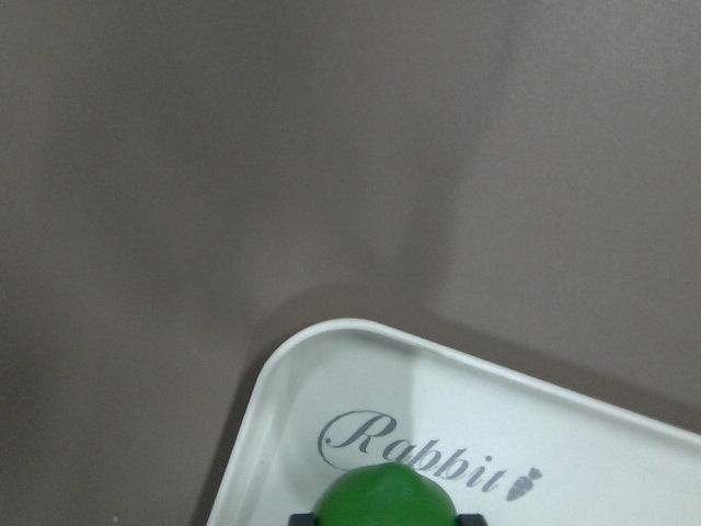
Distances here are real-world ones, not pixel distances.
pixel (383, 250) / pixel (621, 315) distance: 96 millimeters
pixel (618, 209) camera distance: 191 millimeters
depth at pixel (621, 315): 197 millimeters
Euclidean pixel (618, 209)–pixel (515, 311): 54 millimeters
